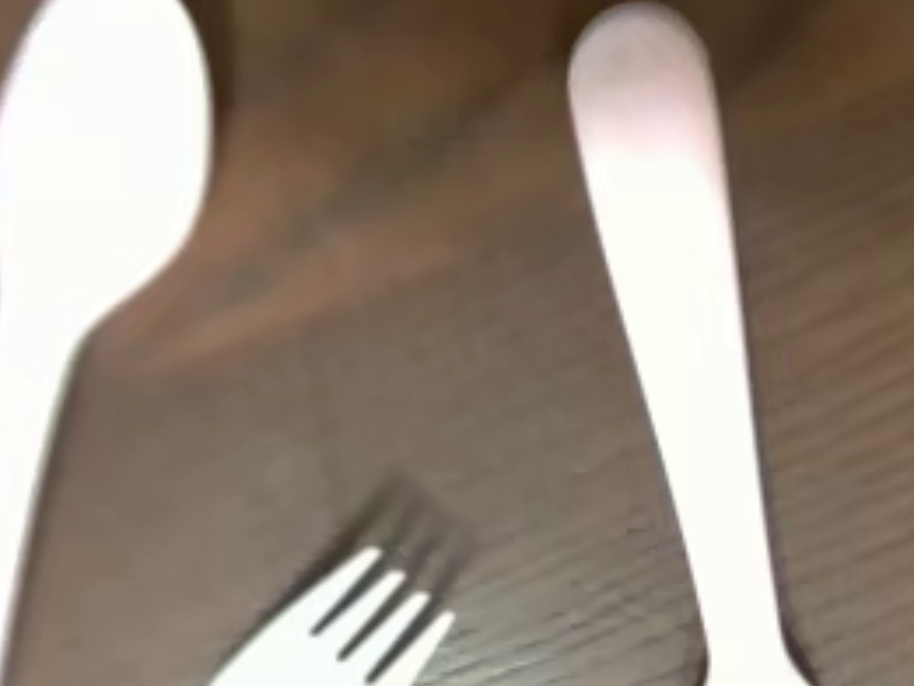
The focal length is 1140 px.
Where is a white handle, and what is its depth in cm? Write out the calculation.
Position in the image: (646, 103)
Edge pixels: (627, 5), (738, 671)
Apparent size = sqrt((738 - 627)^2 + (671 - 5)^2) = 675 px
Real size: about 11.0 cm
Depth = focal length * real size / apparent size = 1140 * 11.0 / 675 = 18.6 cm
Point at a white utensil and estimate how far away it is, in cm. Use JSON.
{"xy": [99, 134], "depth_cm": 18.5}
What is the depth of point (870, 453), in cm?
18.7
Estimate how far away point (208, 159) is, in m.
0.186
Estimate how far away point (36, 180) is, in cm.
18.7
